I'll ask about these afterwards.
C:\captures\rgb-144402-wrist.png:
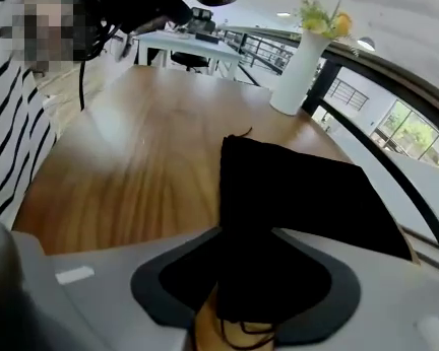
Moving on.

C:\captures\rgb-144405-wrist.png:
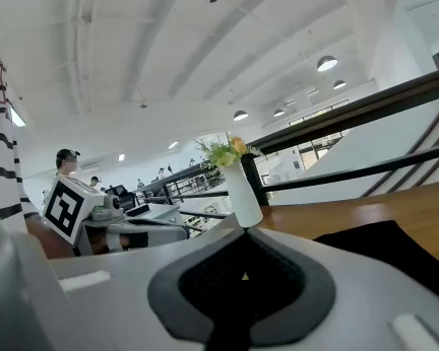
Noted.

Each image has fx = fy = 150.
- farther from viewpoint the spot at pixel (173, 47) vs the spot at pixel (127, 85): spot at pixel (127, 85)
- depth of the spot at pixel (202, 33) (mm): 2434
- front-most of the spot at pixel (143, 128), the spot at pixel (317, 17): spot at pixel (317, 17)
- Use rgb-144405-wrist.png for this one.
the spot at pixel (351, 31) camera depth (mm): 2036
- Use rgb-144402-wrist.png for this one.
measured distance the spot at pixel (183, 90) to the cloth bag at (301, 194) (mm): 356
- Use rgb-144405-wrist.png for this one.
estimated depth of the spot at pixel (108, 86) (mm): 3041
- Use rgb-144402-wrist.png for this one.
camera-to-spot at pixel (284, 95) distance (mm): 381
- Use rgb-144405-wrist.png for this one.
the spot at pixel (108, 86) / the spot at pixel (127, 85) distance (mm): 479
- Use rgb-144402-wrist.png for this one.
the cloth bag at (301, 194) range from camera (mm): 182
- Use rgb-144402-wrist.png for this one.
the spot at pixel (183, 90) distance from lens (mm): 355
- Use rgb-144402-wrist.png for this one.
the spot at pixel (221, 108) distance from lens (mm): 337
